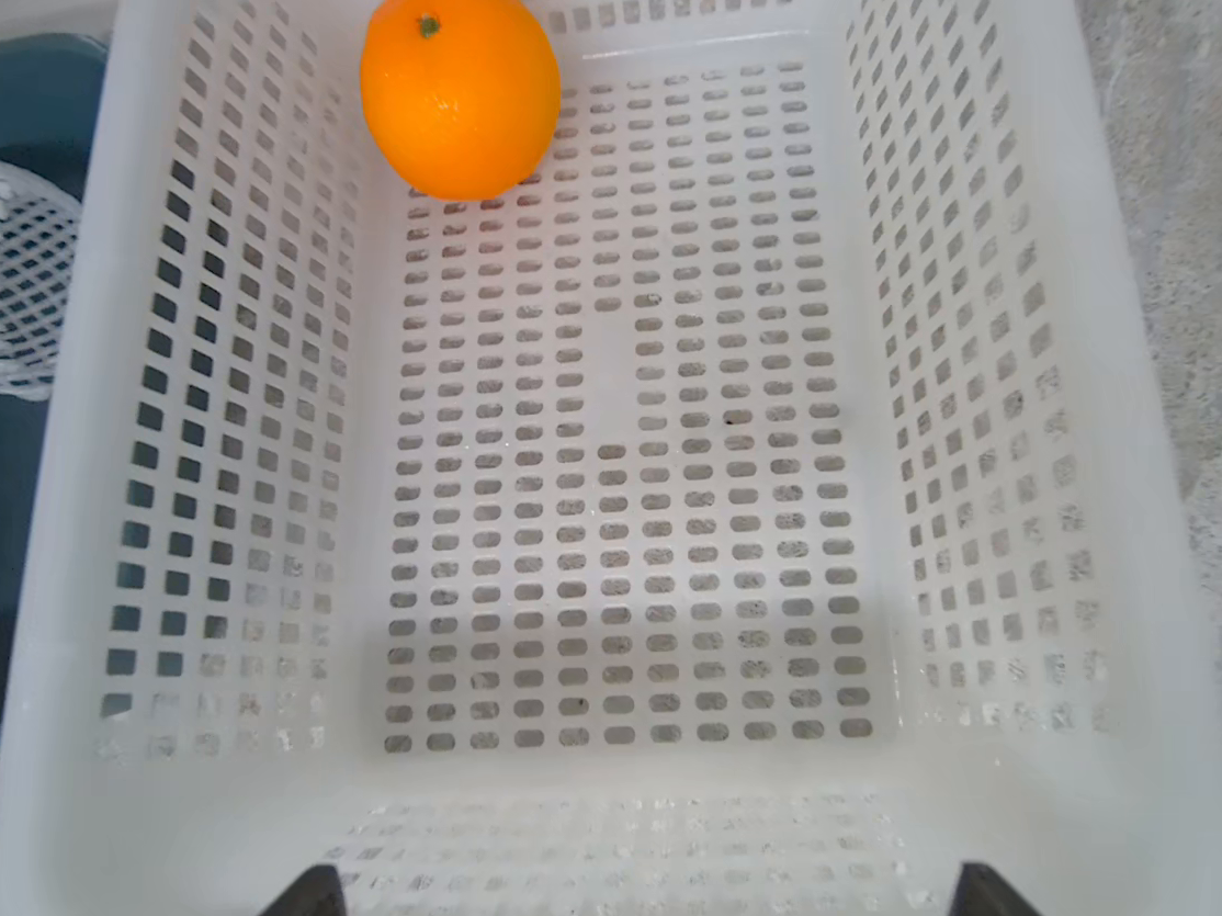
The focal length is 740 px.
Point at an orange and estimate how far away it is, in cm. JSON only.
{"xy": [462, 72], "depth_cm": 26.4}
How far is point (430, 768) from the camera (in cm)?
26.2
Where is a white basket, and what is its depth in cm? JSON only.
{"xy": [608, 562], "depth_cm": 27.3}
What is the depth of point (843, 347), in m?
0.275
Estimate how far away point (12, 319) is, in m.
0.276
